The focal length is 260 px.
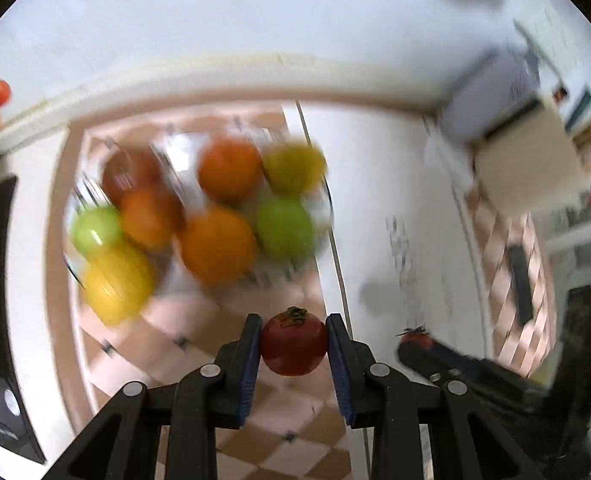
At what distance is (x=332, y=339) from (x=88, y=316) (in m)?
0.248

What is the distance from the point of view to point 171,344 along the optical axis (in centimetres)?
21.2

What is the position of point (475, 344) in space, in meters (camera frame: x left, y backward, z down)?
(-0.262, -0.290, 0.147)

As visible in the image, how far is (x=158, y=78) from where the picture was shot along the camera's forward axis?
24.7 cm

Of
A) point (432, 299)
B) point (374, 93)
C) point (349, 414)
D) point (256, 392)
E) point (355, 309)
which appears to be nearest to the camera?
point (349, 414)

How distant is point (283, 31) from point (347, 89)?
0.143 metres

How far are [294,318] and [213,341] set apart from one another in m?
0.149

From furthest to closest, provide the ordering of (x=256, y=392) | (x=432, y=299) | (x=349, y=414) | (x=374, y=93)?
(x=374, y=93) > (x=432, y=299) > (x=256, y=392) > (x=349, y=414)

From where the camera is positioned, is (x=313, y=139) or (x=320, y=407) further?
(x=313, y=139)

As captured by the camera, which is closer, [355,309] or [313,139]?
[355,309]

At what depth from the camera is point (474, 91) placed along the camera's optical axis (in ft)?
0.941

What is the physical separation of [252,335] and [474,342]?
1.161ft

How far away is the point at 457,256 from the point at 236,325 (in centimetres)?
30.3

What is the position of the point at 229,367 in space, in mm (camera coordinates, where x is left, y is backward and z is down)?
(22, -78, 43)

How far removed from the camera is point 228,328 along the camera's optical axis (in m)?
0.229

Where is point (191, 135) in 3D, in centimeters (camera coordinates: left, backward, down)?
(12.1, -27.4, -12.5)

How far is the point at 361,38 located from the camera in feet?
0.848

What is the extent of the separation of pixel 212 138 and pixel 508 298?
516mm

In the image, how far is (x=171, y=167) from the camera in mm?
247

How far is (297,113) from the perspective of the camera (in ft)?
1.038

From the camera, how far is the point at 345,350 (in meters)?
0.087

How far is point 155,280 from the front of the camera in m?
0.174

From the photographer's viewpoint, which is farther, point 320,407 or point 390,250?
point 390,250
